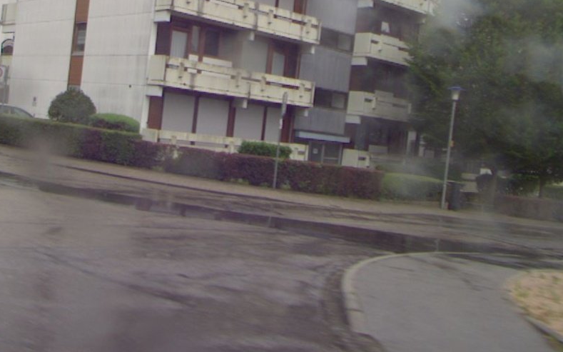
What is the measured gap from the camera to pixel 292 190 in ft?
74.1

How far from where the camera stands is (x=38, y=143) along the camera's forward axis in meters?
24.3

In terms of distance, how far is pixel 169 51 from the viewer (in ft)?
88.1

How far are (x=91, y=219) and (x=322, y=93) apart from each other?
26909mm

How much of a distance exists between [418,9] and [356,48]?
14.4 ft

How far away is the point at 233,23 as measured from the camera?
27847 millimetres

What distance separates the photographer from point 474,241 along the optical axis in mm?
16895

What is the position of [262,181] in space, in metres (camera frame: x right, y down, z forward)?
(-0.63, 0.15, 22.18)

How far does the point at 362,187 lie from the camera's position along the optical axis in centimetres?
2353

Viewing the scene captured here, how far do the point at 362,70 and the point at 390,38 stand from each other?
8.99 ft

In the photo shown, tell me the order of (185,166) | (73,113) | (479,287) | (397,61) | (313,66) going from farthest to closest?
(397,61) → (313,66) → (73,113) → (185,166) → (479,287)

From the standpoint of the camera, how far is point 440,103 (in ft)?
103

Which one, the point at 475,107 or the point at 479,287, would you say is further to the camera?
the point at 475,107

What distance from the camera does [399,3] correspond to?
3551cm

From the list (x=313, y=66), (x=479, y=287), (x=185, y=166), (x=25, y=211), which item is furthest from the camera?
(x=313, y=66)

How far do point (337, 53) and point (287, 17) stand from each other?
4.74 metres

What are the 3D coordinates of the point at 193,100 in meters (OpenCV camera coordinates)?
(-3.54, -2.91, 27.97)

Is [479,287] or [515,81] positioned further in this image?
[515,81]

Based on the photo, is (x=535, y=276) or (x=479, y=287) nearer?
(x=479, y=287)

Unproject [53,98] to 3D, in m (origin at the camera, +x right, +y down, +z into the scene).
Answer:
(-10.56, -3.43, 31.31)

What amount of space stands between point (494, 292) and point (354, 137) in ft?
89.7

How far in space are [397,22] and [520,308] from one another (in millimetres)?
31660

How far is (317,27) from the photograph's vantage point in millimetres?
31618
